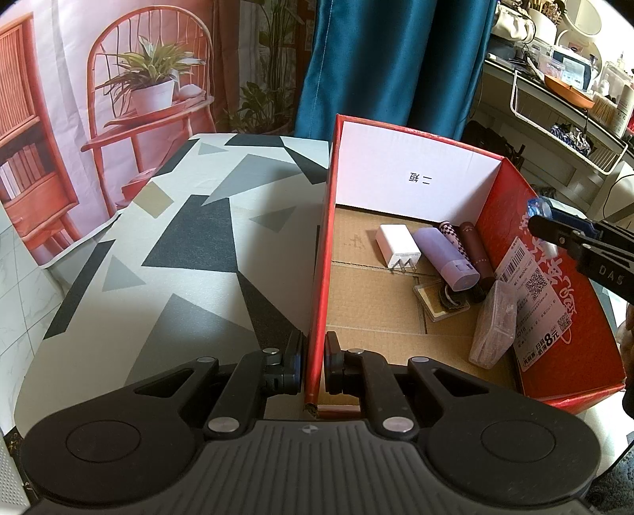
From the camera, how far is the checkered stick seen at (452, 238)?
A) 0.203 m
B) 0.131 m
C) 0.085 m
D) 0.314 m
D
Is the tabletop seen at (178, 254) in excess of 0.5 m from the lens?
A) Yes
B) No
B
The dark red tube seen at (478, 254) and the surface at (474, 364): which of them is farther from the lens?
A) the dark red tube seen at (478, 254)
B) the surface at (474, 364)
A
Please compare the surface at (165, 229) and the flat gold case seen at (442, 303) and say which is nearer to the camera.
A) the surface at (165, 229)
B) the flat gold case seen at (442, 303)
B
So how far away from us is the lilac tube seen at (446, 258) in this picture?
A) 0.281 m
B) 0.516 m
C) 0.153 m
A
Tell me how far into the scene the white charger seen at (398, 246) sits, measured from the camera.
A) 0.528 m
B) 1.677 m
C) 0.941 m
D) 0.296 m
D
